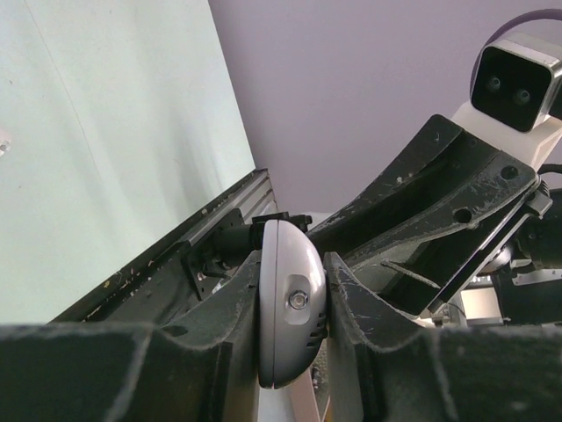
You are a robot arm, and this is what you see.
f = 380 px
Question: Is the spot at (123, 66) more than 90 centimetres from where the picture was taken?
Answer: No

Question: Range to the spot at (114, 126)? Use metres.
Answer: 0.430 metres

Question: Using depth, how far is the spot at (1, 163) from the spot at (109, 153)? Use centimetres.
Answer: 11.8 centimetres

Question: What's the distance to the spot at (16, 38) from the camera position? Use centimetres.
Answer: 33.5 centimetres

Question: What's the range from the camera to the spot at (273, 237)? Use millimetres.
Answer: 107 millimetres

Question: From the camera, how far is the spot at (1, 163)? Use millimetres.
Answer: 306 millimetres

